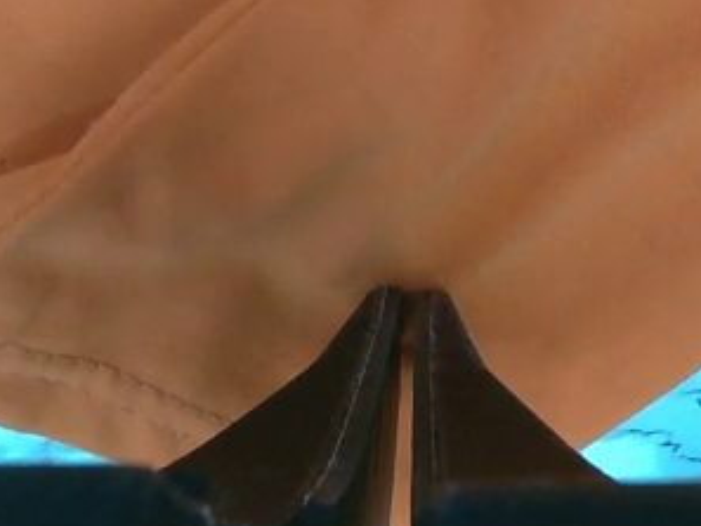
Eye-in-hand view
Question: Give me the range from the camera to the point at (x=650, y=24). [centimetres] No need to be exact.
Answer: roughly 11 cm

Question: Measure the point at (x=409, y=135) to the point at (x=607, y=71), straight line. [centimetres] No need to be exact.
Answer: roughly 3 cm

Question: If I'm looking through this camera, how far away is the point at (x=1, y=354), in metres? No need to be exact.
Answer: roughly 0.16 m

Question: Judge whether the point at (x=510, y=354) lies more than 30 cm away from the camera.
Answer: no

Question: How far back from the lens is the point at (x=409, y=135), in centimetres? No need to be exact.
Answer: roughly 12 cm

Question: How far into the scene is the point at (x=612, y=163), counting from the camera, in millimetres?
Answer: roughly 126 mm

